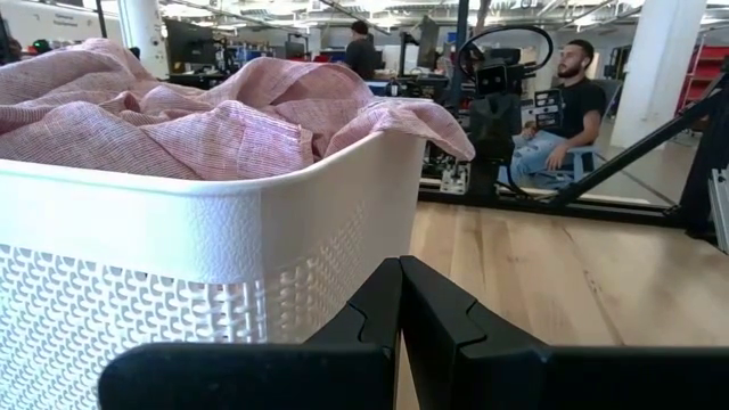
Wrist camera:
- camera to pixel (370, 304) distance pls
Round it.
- I'd estimate 7 cm.
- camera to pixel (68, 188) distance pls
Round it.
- I'd estimate 9 cm.
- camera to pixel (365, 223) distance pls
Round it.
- I'd estimate 15 cm.
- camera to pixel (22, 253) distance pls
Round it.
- I'd estimate 10 cm.
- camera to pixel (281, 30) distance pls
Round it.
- I'd estimate 449 cm.
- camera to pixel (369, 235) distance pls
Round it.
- I'd estimate 15 cm.
